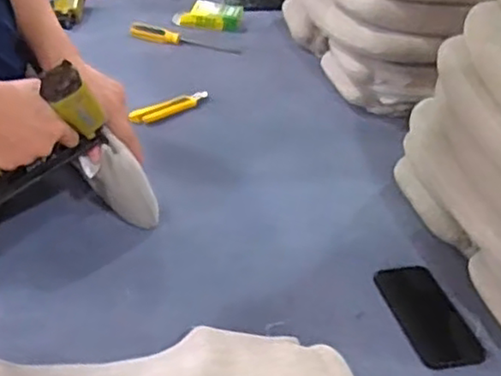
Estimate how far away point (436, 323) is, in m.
0.863
